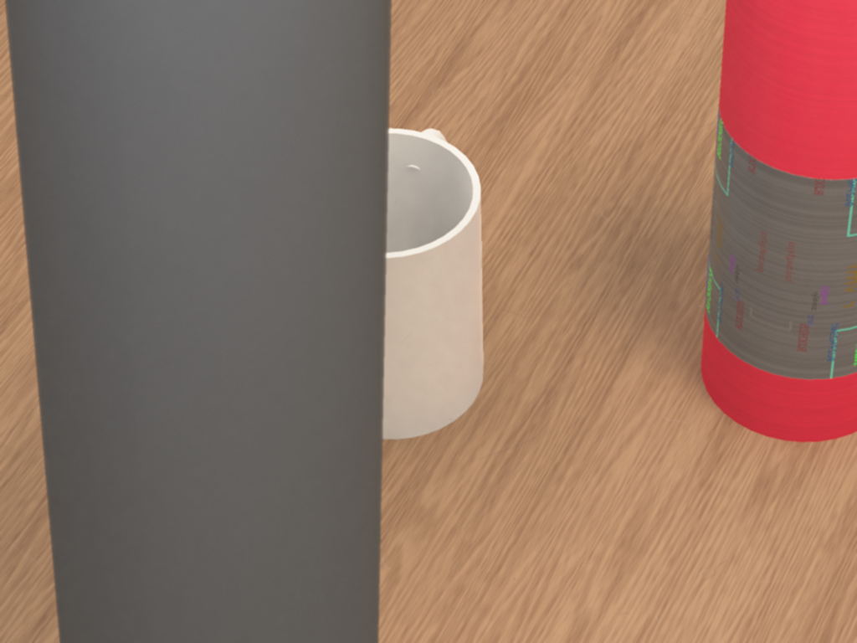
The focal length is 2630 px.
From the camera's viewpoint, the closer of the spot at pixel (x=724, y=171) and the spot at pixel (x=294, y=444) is the spot at pixel (x=294, y=444).
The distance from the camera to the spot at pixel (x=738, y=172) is 42.2 inches.
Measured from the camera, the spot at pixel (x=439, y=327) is 44.2 inches away.
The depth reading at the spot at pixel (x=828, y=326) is 43.5 inches.
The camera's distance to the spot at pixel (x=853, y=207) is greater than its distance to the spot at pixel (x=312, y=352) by 19.2 inches.
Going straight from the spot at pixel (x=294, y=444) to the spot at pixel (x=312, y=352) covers 1.0 inches.
